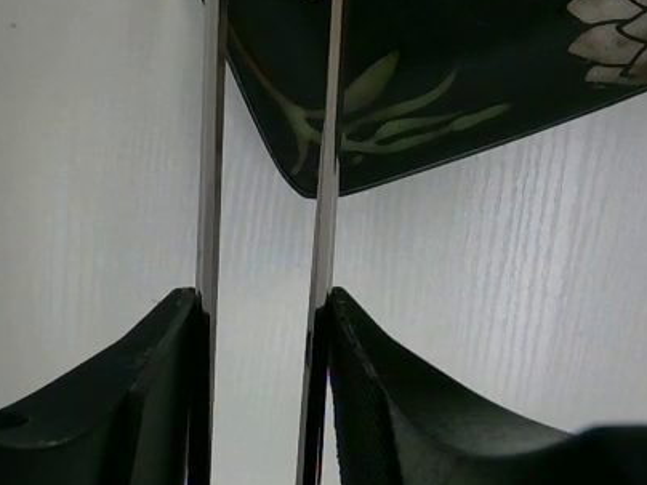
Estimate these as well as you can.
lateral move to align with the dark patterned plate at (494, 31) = right: 8.2 cm
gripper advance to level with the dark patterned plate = 11.3 cm
